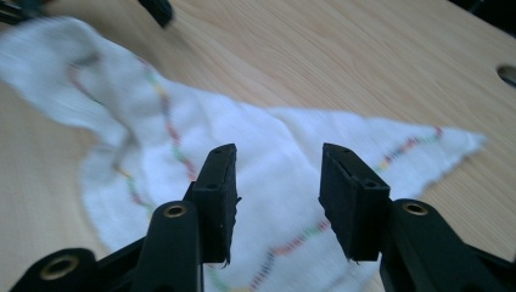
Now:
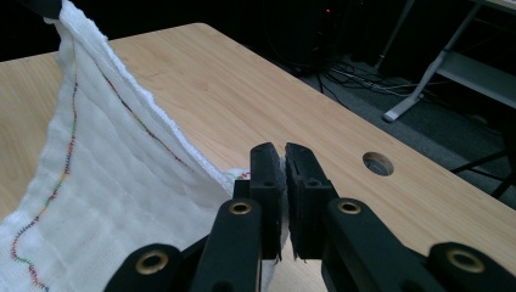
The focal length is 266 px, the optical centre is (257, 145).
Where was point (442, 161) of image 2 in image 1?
out of view
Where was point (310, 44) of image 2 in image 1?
out of view
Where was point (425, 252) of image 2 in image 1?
out of view
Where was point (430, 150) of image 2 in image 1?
out of view
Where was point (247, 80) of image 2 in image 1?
out of view
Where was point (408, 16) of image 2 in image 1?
out of view
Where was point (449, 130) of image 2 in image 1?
out of view
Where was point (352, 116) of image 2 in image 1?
[481, 24]
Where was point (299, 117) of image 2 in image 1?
[411, 18]
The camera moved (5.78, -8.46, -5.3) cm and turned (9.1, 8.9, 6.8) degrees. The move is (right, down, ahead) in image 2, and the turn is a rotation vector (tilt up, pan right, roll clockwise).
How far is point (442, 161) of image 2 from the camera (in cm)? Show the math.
In image 1: out of view, so can't triangulate
Depth ≈ 148.1 cm
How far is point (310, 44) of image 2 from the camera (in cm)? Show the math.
In image 1: out of view, so can't triangulate
Depth ≈ 161.0 cm
